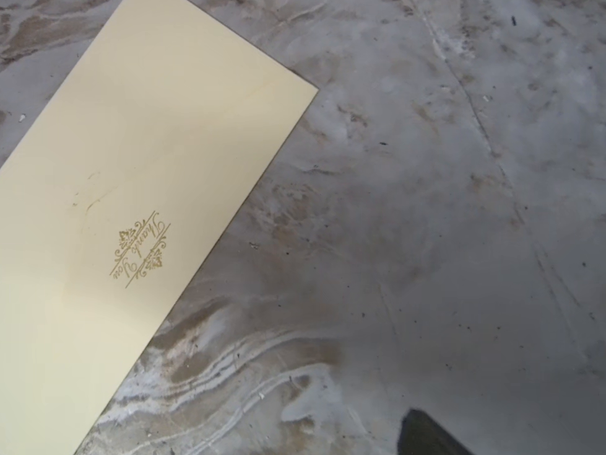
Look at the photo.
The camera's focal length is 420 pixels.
pixel (416, 380) depth (from camera) = 210 mm
depth to pixel (377, 119) = 216 mm
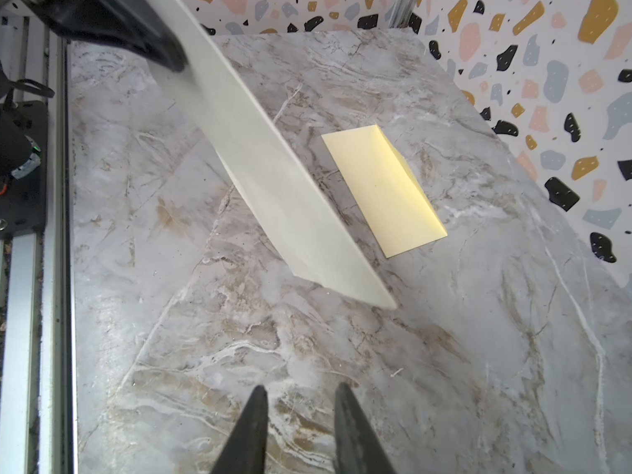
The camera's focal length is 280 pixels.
pixel (591, 170) depth (from camera) = 475 mm
depth to pixel (16, 134) = 302 mm
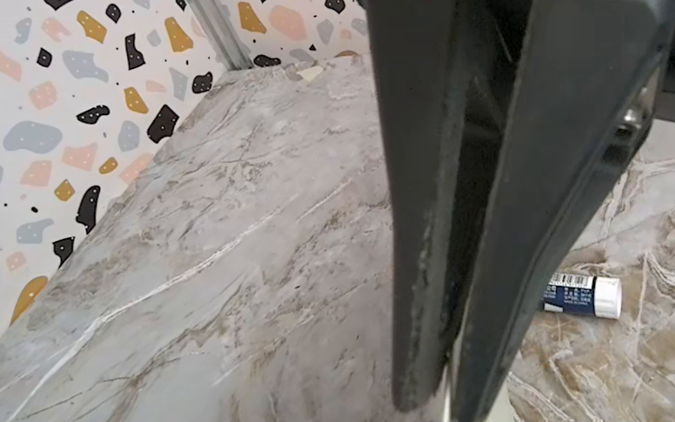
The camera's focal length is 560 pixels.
pixel (174, 404) depth (from camera) = 489 mm
depth to pixel (150, 287) = 604 mm
